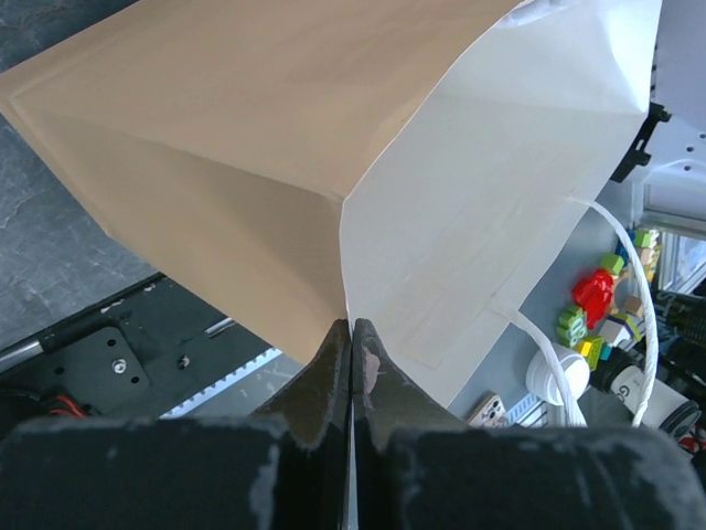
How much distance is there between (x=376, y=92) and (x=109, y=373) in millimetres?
353

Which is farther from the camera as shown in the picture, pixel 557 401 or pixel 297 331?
pixel 557 401

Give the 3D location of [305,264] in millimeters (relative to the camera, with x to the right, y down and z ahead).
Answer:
(-14, 0, 137)

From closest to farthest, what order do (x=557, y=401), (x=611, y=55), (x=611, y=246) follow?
(x=611, y=55)
(x=557, y=401)
(x=611, y=246)

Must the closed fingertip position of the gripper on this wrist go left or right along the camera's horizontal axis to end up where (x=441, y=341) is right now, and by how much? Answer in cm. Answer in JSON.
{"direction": "right", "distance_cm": 4.7}

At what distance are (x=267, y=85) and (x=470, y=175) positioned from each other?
0.15 metres

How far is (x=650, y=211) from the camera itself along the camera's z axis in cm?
82.7

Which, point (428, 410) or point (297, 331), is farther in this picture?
point (297, 331)

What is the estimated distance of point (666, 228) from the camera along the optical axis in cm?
80.4

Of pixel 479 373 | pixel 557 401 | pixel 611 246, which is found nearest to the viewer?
pixel 479 373

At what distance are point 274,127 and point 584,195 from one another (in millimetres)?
210

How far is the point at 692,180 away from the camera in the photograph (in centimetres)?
46.2

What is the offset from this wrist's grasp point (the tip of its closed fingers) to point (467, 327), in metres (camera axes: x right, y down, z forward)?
(0.062, 0.015, 0.107)

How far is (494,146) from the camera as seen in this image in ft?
0.90

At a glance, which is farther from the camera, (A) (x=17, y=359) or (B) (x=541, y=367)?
(B) (x=541, y=367)

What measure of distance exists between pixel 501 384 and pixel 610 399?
395mm

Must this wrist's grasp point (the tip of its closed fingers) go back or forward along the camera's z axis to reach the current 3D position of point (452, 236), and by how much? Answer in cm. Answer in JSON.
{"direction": "forward", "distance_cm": 11.8}

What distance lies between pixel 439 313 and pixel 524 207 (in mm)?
83

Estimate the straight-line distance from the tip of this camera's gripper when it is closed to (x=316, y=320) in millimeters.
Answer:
13

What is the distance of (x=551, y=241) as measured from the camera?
0.27m

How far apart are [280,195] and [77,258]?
296mm

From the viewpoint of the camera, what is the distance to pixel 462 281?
263mm

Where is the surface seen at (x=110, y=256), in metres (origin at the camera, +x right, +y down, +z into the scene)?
(-0.186, -0.006, 0.367)

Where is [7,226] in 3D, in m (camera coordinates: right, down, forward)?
(-0.235, -0.026, 0.324)

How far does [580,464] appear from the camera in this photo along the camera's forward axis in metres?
0.03

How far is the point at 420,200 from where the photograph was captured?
26.1 cm

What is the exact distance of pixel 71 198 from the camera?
34.0cm
